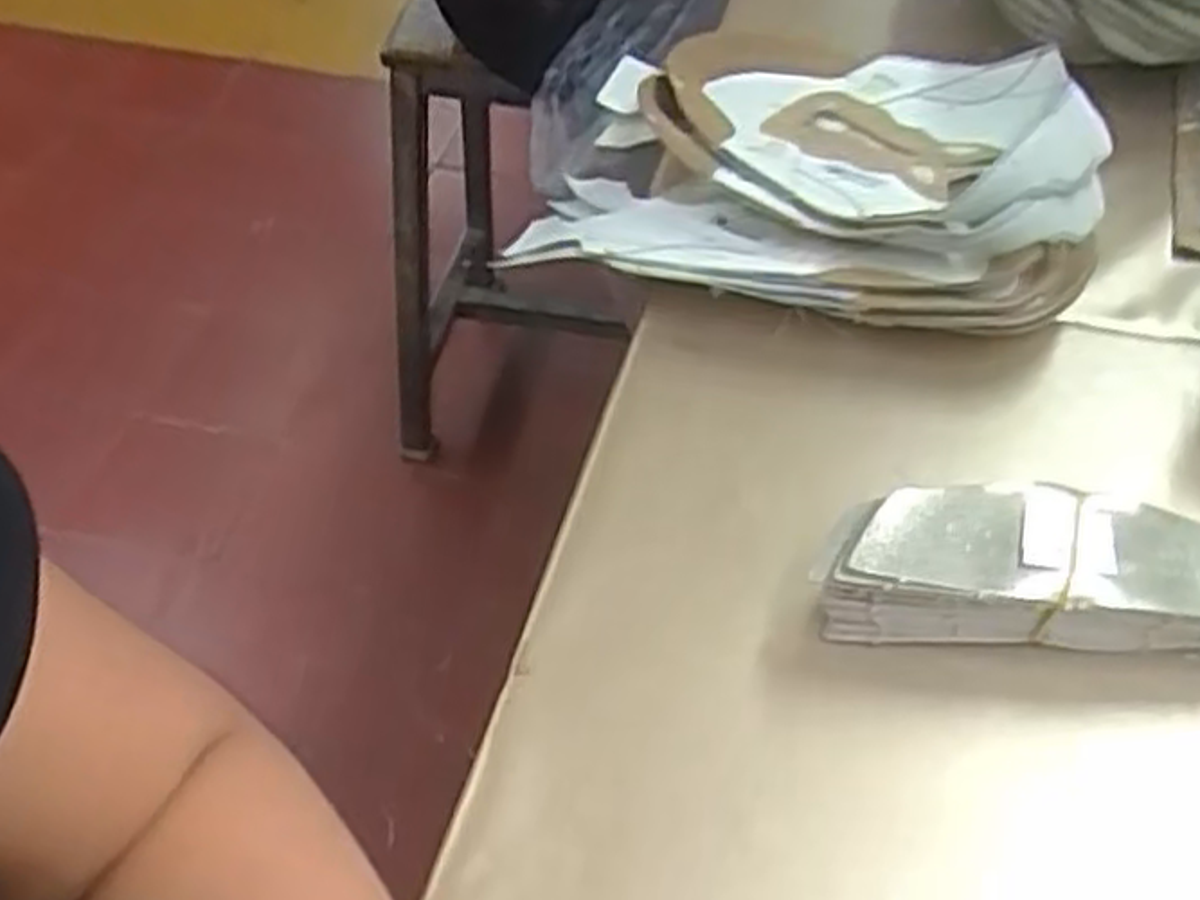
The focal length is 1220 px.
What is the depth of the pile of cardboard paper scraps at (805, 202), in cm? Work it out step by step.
Edge pixels: (503, 249), (1091, 273)
True size ≈ 31.5 cm
Size in the image = √((1091 - 503)² + (273 - 249)²) = 588 px
Distance = focal length · true size / size in the image = 1220 · 31.5 / 588 = 65.4 cm
